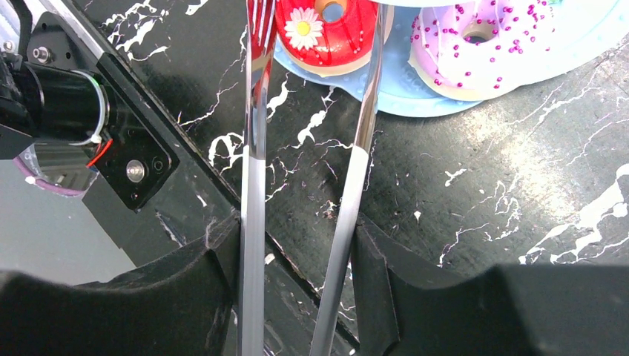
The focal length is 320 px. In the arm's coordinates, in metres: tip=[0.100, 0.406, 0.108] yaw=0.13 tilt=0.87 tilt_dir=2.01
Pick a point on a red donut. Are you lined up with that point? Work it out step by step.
Red donut: at (326, 46)
Going straight down, the gripper lands at: (344, 198)
Error right in the picture ~ 0.004 m
Error up in the picture ~ 0.088 m
Picture right, in the arm's axes = (cos(yaw), sin(yaw)) = (cos(0.13), sin(0.13)) = (0.992, 0.130)
Picture up, in the arm's axes = (-sin(yaw), cos(yaw)) = (-0.130, 0.992)
Move = error right * picture right + error up * picture up = 0.004 * (0.992, 0.130) + 0.088 * (-0.130, 0.992) = (-0.007, 0.088) m
Target = tip + move = (0.100, 0.406) + (-0.007, 0.088) = (0.093, 0.494) m
Length of the move = sqrt((-0.007)**2 + 0.088**2) = 0.088 m
Lined up (within 0.02 m)? 0.088 >= 0.02, so no
